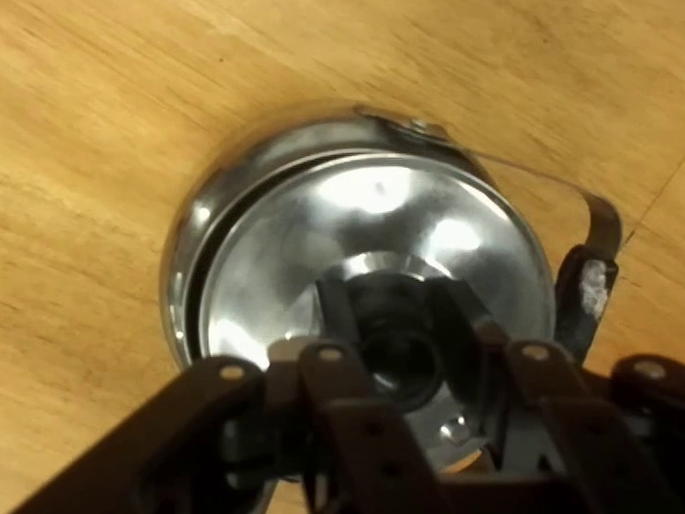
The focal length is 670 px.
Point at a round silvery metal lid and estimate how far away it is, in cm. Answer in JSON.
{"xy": [377, 212], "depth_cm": 17.2}
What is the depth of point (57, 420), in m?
0.275
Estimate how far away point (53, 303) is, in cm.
25.8
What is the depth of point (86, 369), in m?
0.268
